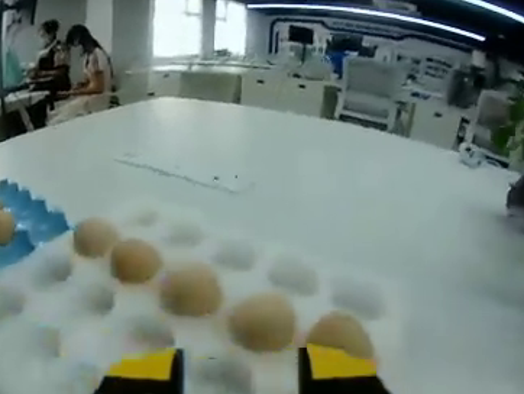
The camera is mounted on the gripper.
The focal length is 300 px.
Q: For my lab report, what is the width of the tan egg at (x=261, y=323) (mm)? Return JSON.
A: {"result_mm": 38}
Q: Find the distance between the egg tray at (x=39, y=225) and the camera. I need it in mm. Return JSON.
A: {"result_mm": 271}
